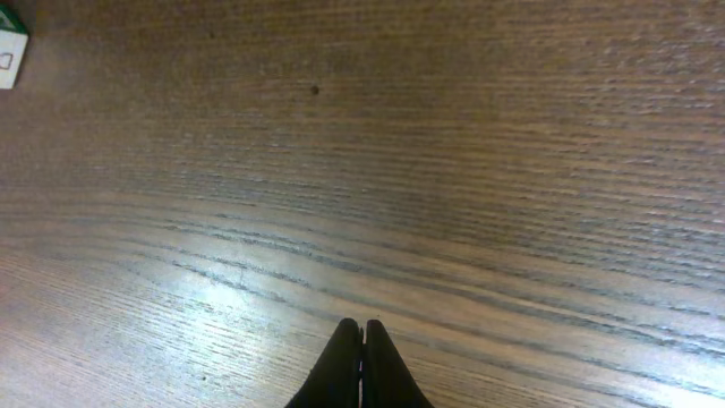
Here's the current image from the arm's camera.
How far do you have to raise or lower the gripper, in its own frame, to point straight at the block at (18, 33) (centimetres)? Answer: 7.2 up
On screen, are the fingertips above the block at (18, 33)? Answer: no
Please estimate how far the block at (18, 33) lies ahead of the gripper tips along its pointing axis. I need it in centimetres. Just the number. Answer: 10.8
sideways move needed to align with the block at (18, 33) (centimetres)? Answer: 15.3 to the left
